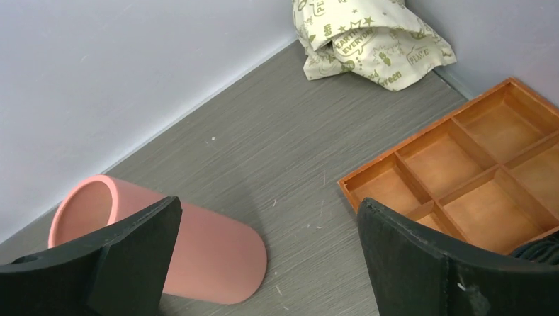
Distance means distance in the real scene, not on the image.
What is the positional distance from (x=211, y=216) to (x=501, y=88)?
1.333ft

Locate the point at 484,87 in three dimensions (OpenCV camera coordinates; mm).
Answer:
(305, -104, 460)

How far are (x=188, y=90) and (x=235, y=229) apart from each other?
390 mm

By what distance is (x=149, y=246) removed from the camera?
0.111 meters

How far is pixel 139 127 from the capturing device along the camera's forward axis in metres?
0.695

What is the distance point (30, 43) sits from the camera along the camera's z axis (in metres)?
0.496

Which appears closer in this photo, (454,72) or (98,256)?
(98,256)

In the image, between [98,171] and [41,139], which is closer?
[41,139]

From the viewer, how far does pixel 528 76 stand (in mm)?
384

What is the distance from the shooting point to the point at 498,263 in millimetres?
69

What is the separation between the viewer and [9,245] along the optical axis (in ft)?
2.496

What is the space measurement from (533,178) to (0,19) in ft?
2.540

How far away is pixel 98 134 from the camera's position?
0.668 metres

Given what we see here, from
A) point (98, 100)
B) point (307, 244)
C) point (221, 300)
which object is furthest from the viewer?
point (98, 100)

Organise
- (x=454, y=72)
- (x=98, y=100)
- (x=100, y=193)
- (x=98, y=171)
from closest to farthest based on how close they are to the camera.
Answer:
1. (x=100, y=193)
2. (x=454, y=72)
3. (x=98, y=100)
4. (x=98, y=171)

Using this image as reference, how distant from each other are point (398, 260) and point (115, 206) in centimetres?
23.6

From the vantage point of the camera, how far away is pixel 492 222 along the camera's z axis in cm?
37.4

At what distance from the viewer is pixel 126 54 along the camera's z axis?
0.567m

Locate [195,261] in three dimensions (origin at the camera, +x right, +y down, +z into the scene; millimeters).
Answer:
(-89, 110, 321)

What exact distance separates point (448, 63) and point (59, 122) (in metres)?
0.732

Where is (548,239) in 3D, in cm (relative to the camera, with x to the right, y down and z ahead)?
(27.2, 8.3, 31.0)

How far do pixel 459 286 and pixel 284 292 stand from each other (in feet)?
1.341
